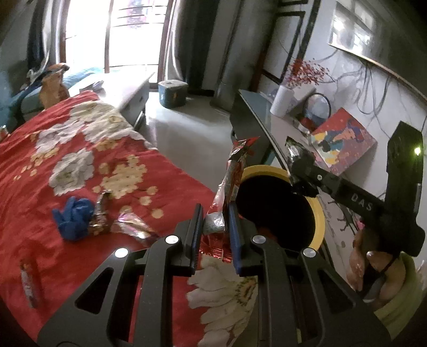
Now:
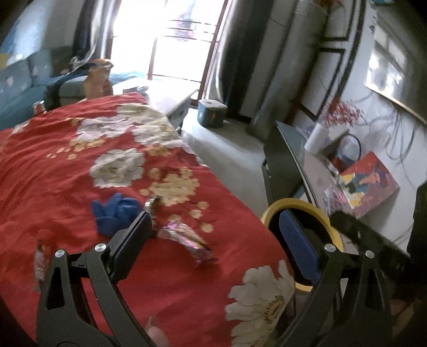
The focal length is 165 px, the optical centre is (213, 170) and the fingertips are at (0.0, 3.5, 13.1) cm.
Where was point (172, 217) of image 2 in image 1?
[123, 209]
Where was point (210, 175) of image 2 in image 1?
[158, 157]
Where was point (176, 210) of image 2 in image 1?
[126, 201]
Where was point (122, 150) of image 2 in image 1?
[74, 153]
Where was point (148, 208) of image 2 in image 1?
[99, 205]
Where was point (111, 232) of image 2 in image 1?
[73, 236]
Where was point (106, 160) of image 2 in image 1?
[61, 167]
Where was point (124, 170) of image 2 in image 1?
[77, 172]
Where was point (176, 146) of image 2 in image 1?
[123, 135]
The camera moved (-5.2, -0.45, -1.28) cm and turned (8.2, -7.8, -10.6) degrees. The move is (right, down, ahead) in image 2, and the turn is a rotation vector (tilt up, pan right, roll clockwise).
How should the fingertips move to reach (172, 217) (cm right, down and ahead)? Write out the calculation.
Match in image 1: (123, 209)
Lens distortion: too large to triangulate
Estimated depth ≈ 22.5 cm
Right of the camera ≈ -5.9 cm
Down from the camera ≈ 6.9 cm
Offset = (right, down, depth) - fingertips = (-5.9, 6.9, 22.5) - (0.0, 3.5, 13.1) = (-5.9, 3.4, 9.4) cm
Between the fingers? no
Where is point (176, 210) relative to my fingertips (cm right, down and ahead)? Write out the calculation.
Match in image 1: (126, 201)
Lens distortion: too large to triangulate
Estimated depth ≈ 23.6 cm
Right of the camera ≈ -5.5 cm
Down from the camera ≈ 6.0 cm
Offset = (right, down, depth) - fingertips = (-5.5, 6.0, 23.6) - (0.0, 3.5, 13.1) = (-5.5, 2.5, 10.5) cm
Between the fingers? no
